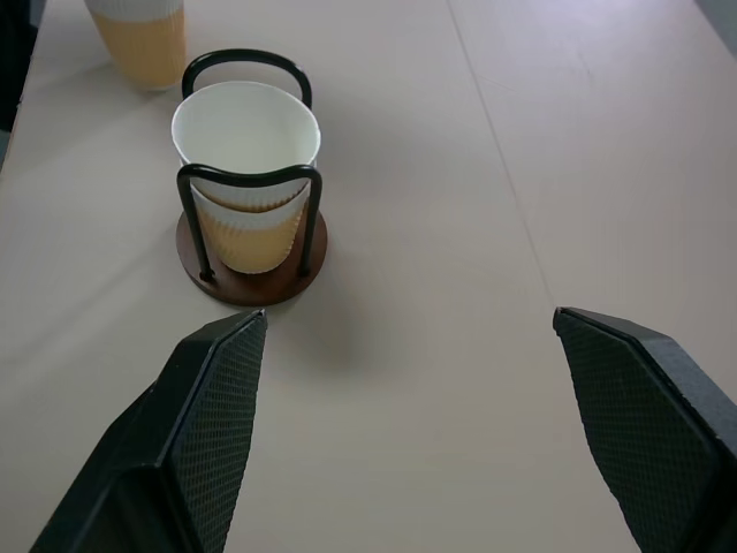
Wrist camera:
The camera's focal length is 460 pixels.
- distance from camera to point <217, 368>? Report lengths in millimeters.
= 73
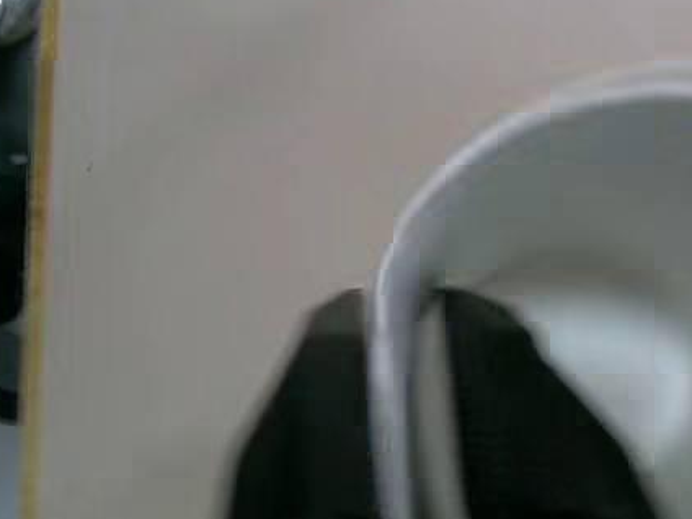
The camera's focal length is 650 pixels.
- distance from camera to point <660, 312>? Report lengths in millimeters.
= 118
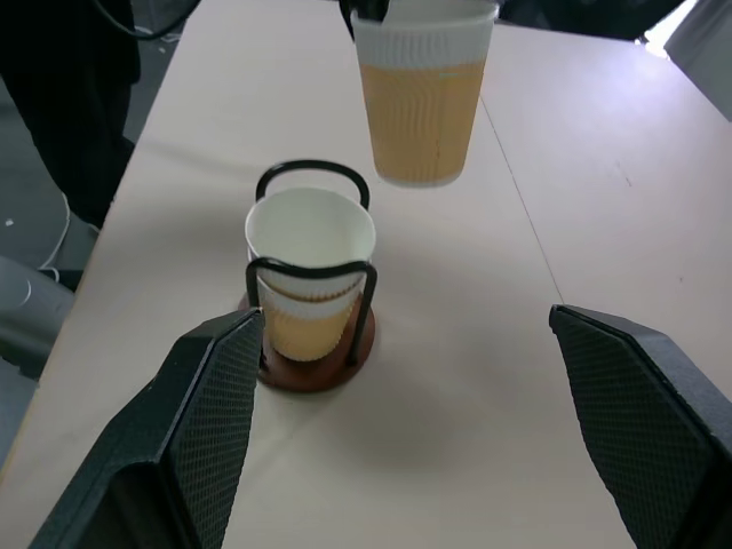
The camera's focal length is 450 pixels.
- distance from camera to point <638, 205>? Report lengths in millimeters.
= 502
